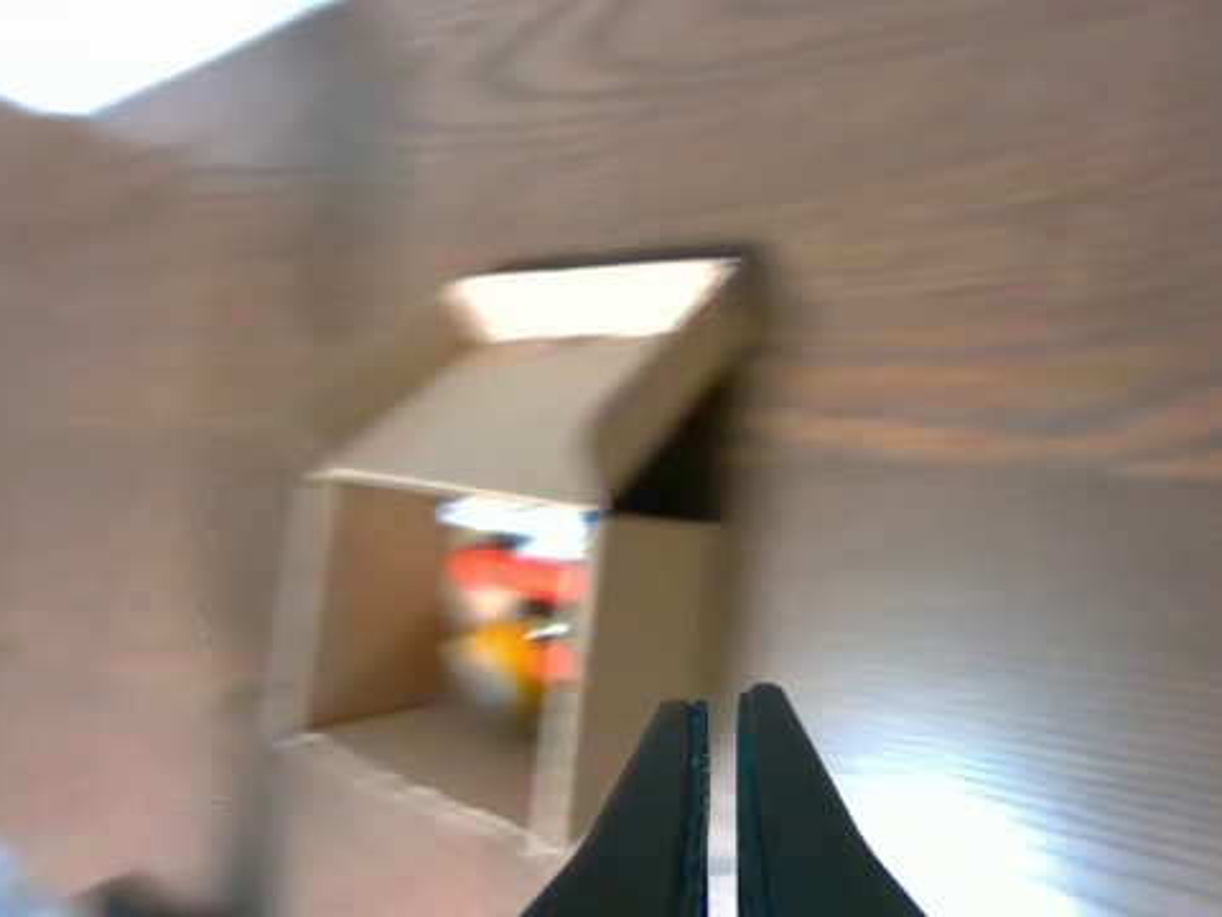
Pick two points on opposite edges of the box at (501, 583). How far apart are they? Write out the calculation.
True span ≈ 28.9 cm
Endpoints: (465, 805), (553, 267)
Span in pixels = √((553 - 465)² + (805 - 267)²) = 545 px
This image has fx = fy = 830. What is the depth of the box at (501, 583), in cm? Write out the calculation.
Distance from the camera = focal length · true span / span in pixels = 830 · 28.9 / 545 = 44.0 cm
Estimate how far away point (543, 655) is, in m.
0.449
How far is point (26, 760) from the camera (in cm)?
81.6
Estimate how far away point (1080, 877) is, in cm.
31.2
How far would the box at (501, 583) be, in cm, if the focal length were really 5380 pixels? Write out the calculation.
Distance from the camera = focal length · true span / span in pixels = 5380 · 28.9 / 545 = 285.3 cm
